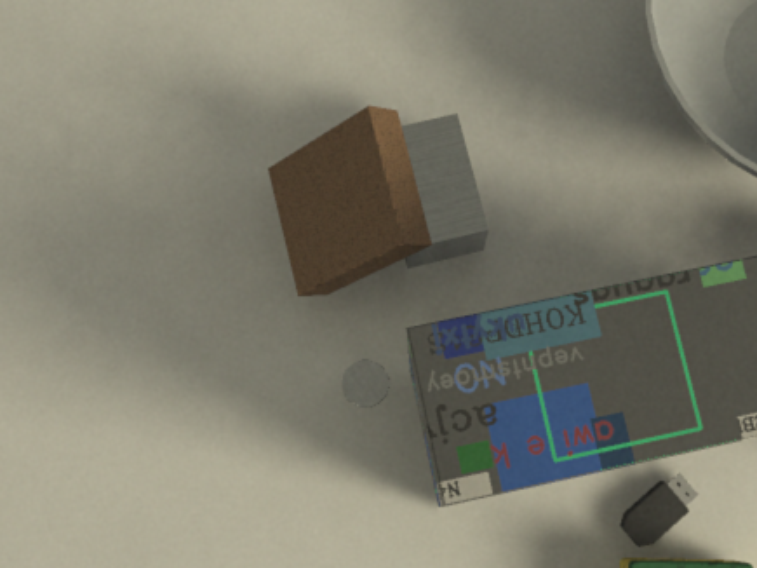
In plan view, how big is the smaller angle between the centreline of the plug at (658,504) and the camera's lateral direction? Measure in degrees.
roughly 39°
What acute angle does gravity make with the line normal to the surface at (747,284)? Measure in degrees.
roughly 0°
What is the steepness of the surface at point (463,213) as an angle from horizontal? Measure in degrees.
roughly 0°
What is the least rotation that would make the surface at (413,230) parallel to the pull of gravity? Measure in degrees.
roughly 43°
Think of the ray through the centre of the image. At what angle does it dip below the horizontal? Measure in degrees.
roughly 78°
